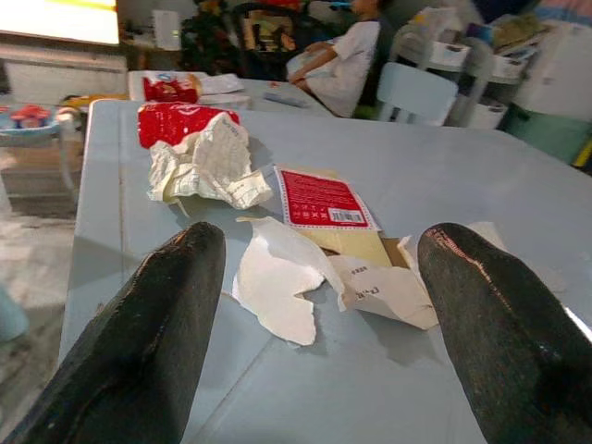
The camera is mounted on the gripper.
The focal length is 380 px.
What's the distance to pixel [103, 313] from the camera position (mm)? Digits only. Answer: 63
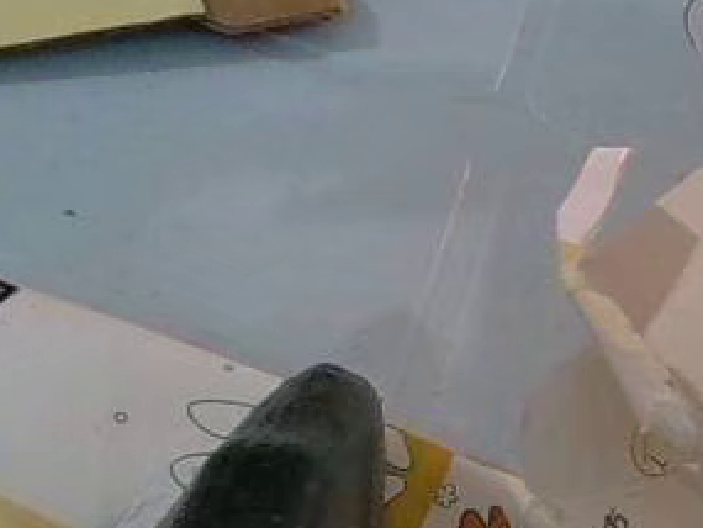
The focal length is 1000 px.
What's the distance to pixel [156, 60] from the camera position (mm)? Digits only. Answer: 150
